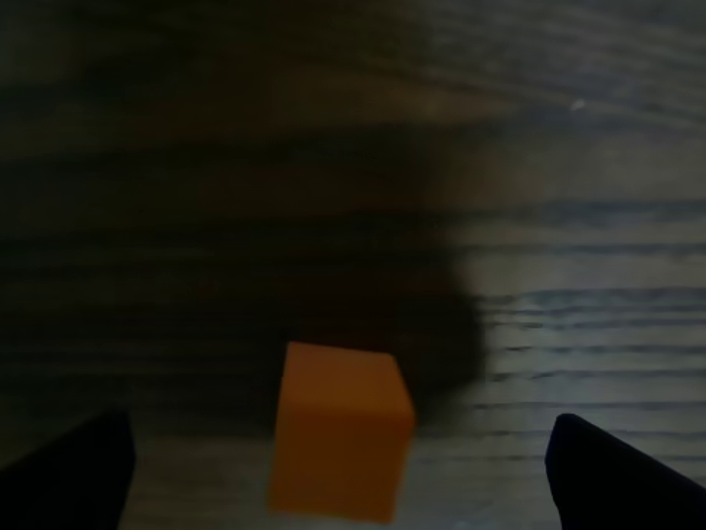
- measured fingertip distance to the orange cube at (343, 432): 0.9cm
